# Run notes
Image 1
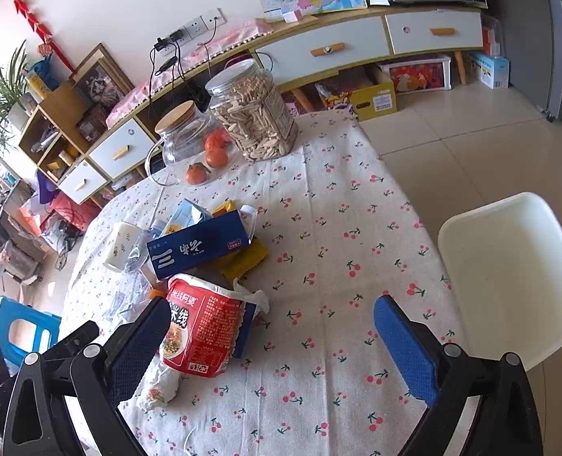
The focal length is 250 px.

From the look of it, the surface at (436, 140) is 689 millimeters from the camera.
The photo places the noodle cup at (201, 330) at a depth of 188 millimeters.
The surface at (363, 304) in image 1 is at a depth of 221 millimeters.
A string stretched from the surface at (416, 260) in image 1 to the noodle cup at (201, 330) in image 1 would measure 213 millimeters.
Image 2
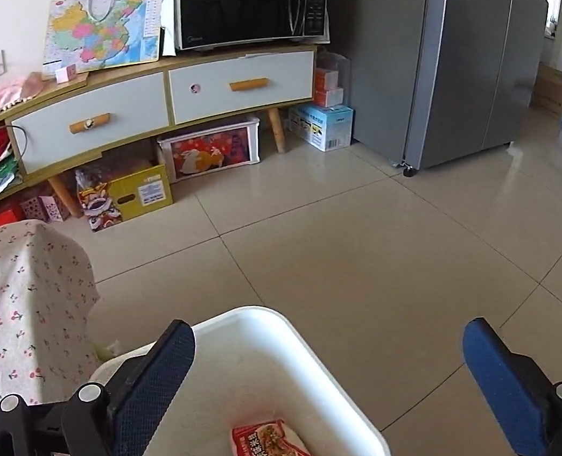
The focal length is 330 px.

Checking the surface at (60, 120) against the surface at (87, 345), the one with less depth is the surface at (87, 345).
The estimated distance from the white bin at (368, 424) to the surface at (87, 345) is 386 millimeters.
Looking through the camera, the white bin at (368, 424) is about 228 millimeters away.
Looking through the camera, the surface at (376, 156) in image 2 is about 1191 millimeters away.
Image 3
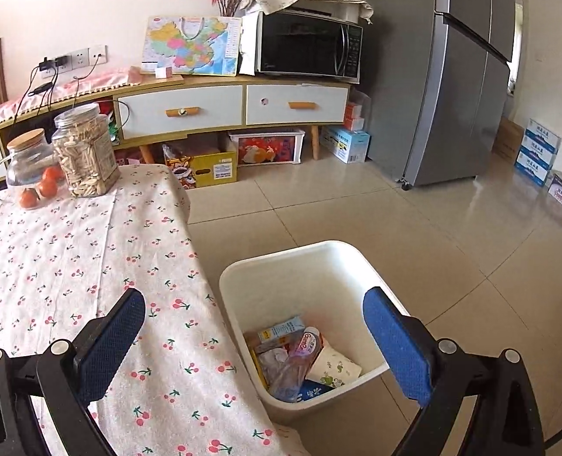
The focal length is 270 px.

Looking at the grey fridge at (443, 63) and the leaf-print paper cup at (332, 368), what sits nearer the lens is the leaf-print paper cup.
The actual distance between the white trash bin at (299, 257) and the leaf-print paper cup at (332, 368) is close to 201 millimeters.
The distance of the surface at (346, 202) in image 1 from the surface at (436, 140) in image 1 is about 648 millimeters.
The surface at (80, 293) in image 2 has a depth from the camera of 502 millimeters.
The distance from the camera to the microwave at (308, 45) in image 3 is 865 millimeters.
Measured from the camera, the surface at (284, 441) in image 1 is 168 millimeters away.
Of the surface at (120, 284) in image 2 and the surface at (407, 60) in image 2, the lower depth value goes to the surface at (120, 284) in image 2.
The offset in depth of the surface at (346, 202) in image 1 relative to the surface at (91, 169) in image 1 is -698 millimeters.
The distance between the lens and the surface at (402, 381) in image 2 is 515 millimeters.
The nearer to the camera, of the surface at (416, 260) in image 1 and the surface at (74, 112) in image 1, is the surface at (416, 260) in image 1.
